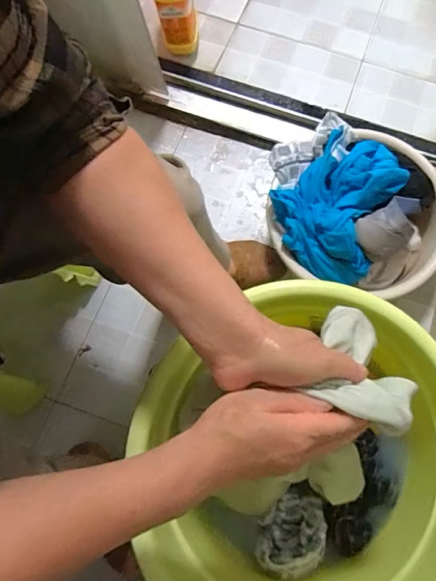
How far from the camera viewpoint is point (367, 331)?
0.38 meters

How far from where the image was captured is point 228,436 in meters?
0.31

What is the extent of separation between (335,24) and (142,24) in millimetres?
465

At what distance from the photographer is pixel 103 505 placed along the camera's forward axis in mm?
306

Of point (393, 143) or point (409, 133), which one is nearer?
point (393, 143)

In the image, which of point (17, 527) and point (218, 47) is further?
point (218, 47)

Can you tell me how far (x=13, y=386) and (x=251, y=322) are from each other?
21.56 inches

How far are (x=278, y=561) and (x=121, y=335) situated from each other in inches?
17.97

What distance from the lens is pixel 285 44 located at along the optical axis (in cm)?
89.0

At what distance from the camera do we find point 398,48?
2.794 ft

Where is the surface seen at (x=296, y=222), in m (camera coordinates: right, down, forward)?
(0.130, -0.114, 0.659)

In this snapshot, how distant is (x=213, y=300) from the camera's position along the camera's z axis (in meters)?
0.32

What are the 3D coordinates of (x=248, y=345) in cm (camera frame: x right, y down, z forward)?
(2.5, 3.8, 31.7)

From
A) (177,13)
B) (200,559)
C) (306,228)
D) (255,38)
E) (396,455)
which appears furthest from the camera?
(255,38)

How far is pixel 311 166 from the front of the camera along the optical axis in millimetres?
706

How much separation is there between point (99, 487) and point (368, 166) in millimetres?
571

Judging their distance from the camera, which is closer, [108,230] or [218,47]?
[108,230]

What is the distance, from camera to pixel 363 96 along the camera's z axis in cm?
84.1

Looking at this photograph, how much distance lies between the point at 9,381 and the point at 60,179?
1.645 ft

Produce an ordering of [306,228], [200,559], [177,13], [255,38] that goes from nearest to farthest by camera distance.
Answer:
[200,559], [306,228], [177,13], [255,38]

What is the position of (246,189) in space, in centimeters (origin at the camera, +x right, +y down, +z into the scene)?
(6.3, -21.1, 84.4)

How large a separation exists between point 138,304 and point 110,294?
55 mm

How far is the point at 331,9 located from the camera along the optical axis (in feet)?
2.91
